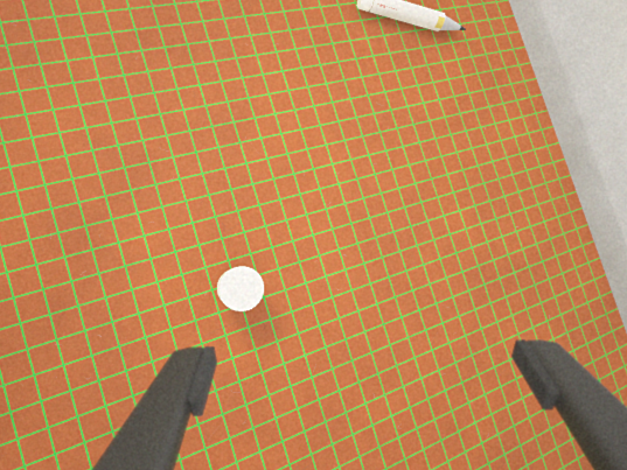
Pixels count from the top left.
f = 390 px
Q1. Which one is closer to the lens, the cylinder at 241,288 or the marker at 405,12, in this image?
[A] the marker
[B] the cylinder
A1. B

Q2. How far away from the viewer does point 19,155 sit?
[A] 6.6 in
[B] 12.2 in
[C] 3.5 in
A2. B

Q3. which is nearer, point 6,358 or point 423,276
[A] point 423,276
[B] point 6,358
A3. B

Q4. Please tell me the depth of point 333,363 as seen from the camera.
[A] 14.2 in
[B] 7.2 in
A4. A

